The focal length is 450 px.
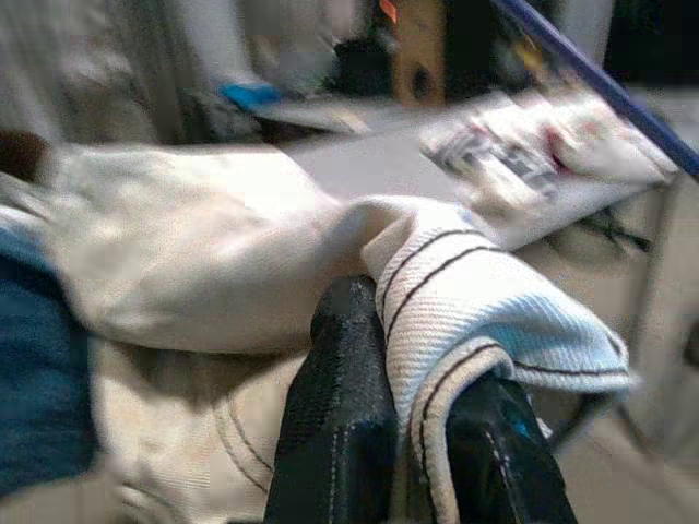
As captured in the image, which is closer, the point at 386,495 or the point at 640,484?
the point at 386,495

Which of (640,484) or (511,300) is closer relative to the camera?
(511,300)

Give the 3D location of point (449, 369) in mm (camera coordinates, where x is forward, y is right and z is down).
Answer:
(62, 14, 15)

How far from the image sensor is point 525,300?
2.66 inches

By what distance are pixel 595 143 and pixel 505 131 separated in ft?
0.451

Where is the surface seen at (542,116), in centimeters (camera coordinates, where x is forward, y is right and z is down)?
(75.0, 33.0, -25.5)

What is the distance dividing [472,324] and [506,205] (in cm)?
57.2

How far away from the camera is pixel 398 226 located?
0.289 feet

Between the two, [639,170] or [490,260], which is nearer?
[490,260]

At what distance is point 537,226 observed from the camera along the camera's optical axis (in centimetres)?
56.9

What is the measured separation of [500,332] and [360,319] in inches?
0.87

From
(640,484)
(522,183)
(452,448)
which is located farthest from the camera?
(640,484)

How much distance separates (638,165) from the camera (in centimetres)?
65.5

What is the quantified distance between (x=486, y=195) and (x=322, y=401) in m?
0.647

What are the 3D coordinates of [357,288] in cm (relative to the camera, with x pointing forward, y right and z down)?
(8.4, 0.1, 0.5)

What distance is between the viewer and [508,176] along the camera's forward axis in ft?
2.130

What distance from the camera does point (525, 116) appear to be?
0.747m

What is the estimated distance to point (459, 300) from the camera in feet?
0.218

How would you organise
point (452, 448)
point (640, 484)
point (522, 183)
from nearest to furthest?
1. point (452, 448)
2. point (522, 183)
3. point (640, 484)

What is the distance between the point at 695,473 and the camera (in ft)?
2.953

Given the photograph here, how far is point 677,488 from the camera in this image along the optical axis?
0.877m

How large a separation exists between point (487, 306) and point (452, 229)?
0.064ft
